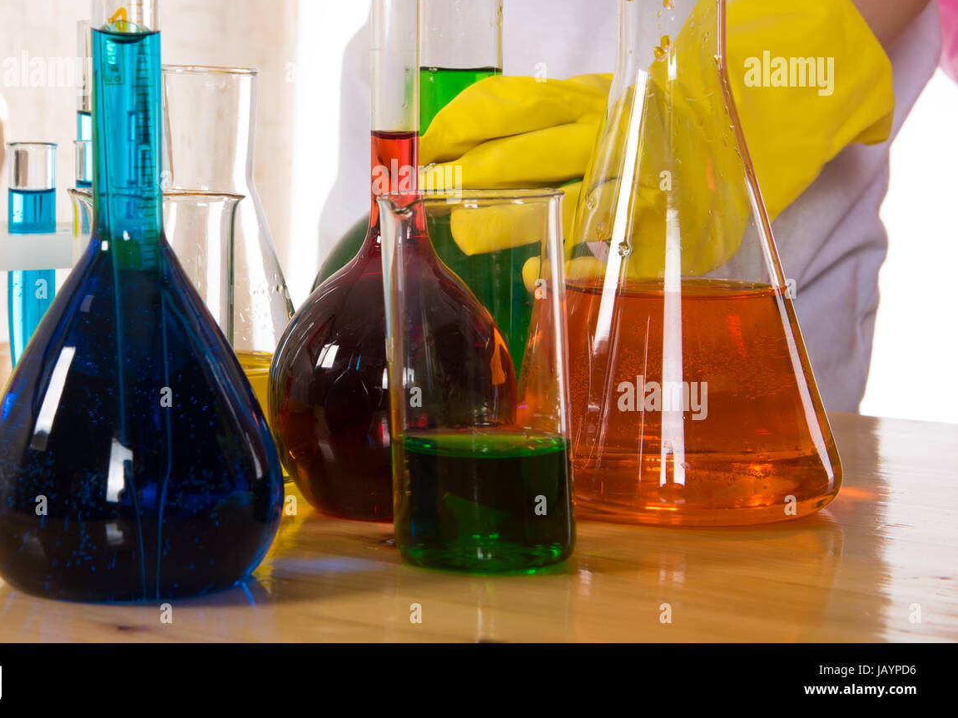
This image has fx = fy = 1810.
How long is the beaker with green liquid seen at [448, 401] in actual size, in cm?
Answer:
~11.4cm
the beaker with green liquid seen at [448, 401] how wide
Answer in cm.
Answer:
~5.1cm
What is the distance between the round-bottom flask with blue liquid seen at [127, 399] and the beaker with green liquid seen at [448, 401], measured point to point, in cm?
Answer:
~9.8cm
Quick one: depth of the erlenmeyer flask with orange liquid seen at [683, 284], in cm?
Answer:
~58.7cm
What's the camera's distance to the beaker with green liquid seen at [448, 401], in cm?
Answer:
~54.0cm
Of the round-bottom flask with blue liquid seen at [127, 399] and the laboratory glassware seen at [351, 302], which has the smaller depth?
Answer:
the round-bottom flask with blue liquid
